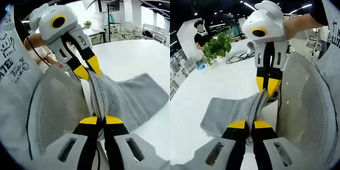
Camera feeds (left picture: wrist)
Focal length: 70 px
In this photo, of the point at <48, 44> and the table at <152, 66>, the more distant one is the table at <152, 66>.
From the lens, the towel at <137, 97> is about twenty-two centimetres away.
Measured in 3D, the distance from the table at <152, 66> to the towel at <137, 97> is twenty-seven centimetres.
